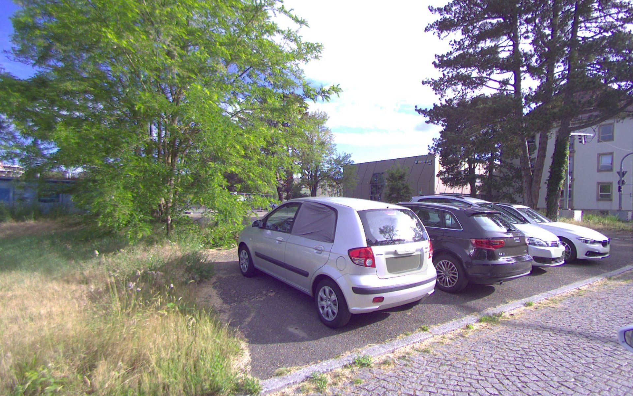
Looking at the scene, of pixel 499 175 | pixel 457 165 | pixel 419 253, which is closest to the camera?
pixel 419 253

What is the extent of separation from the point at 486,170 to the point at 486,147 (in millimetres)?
30117

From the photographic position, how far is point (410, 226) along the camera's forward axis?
4.46 meters

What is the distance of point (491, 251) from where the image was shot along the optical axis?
5.20 meters

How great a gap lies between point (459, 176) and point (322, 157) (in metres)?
19.6

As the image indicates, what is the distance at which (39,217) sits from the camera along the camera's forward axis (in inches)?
427

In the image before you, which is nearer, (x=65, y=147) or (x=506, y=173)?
(x=65, y=147)

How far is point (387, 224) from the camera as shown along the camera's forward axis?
5009 mm

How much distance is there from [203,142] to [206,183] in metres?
0.80

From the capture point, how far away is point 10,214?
423 inches

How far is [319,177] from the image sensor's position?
149 feet

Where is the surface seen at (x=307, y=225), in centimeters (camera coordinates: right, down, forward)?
(-15, 33, 436)

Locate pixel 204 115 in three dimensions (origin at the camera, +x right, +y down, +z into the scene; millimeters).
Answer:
(-2167, -1549, 6131)

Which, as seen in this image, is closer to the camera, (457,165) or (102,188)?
(102,188)

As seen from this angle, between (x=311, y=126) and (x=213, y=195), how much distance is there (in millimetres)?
4536

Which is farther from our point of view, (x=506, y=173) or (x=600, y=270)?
(x=506, y=173)

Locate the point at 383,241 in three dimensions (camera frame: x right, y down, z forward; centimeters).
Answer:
(79, 47, 396)

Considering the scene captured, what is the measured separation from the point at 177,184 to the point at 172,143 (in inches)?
94.7

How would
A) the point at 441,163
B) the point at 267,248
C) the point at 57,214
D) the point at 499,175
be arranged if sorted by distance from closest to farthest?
the point at 267,248
the point at 57,214
the point at 499,175
the point at 441,163

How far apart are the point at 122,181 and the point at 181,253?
1660 mm

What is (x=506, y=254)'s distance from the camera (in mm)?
5315

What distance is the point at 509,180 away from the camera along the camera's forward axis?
42.6 m

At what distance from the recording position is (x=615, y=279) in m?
6.89
